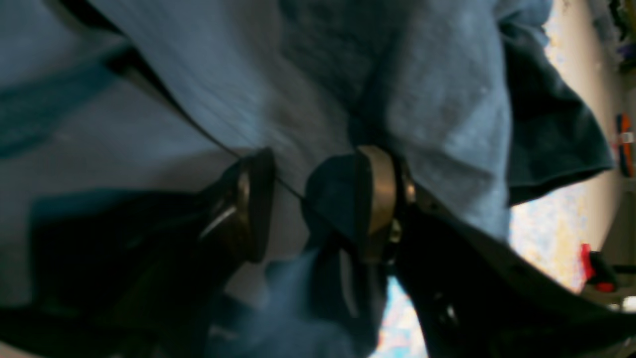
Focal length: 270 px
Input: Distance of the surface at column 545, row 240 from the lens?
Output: Around 0.327 meters.
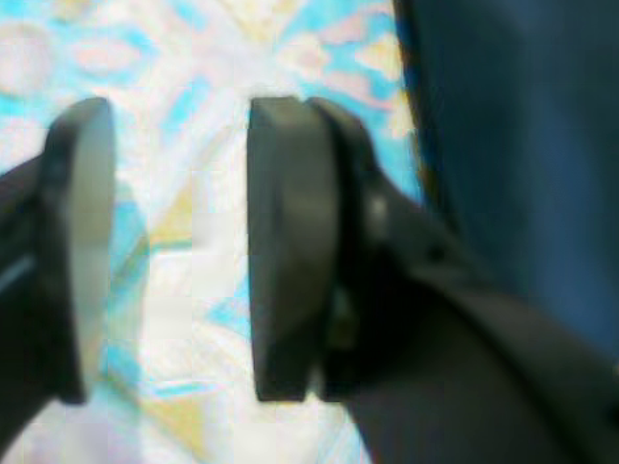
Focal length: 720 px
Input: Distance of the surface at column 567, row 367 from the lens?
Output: Around 0.072 meters.
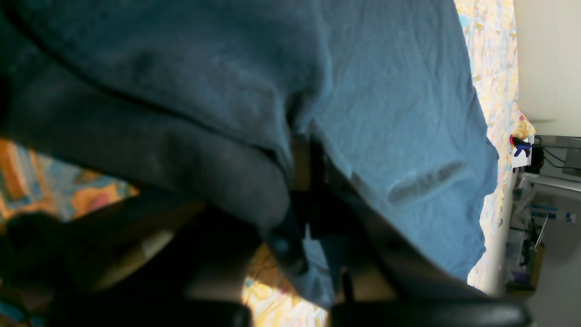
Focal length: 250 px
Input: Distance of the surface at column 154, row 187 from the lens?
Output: Around 0.084 meters.
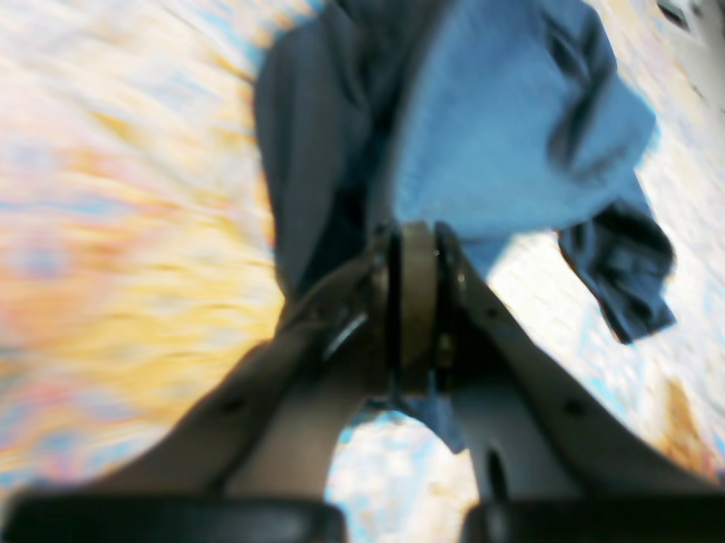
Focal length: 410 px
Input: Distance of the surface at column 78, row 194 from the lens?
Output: Around 0.195 meters.
